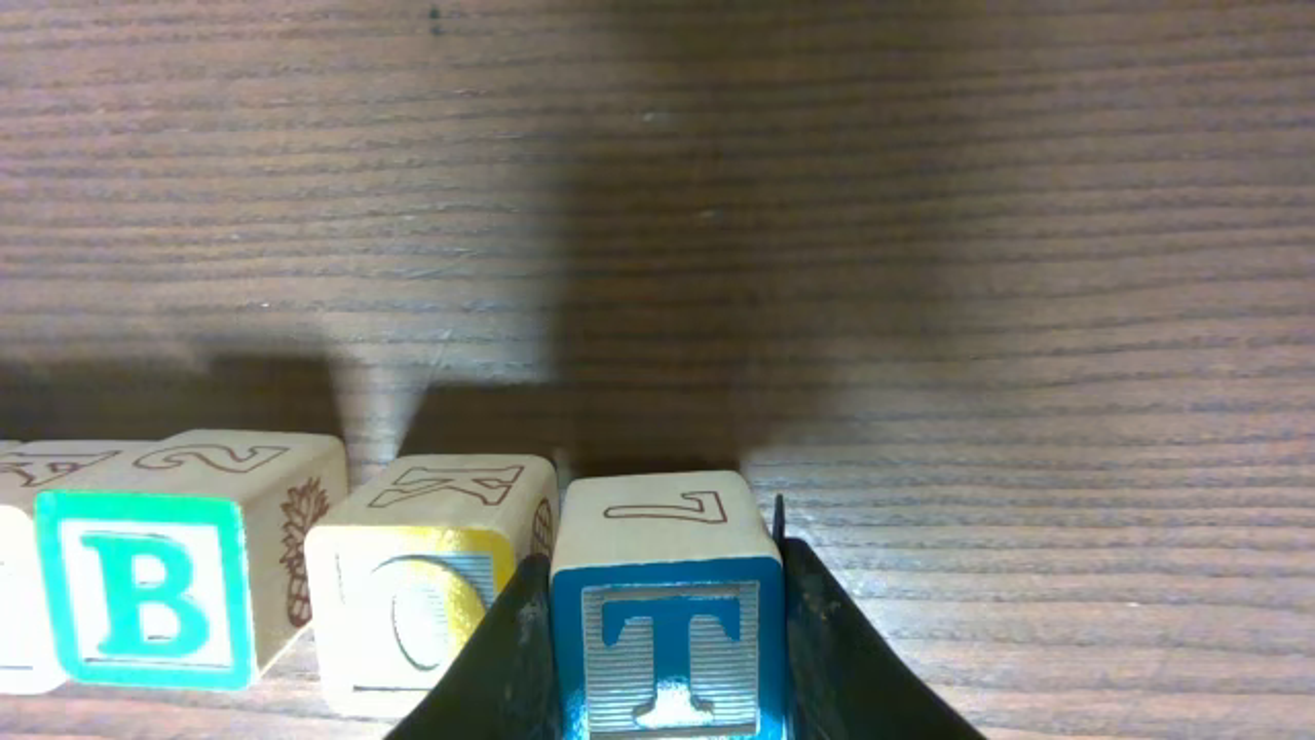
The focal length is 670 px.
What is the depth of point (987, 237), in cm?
10.8
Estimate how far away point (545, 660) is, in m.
0.073
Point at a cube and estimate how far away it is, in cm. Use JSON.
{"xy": [171, 533], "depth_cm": 9.2}
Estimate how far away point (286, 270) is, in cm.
11.4
